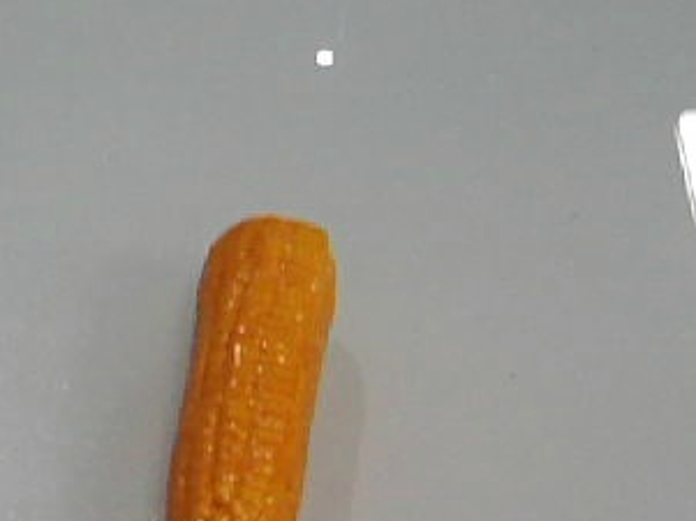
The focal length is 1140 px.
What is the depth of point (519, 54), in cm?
48.5
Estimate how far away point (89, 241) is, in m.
0.415
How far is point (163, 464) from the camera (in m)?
0.359
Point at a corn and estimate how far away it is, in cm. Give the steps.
Pixel: (267, 288)
Edges: (183, 402), (311, 422)
Size in the image = √((311 − 183)² + (422 − 402)²) = 130 px
Actual size ≈ 3.8 cm
Distance = focal length × actual size ÷ size in the image = 1140 × 3.8 ÷ 130 = 33.3 cm
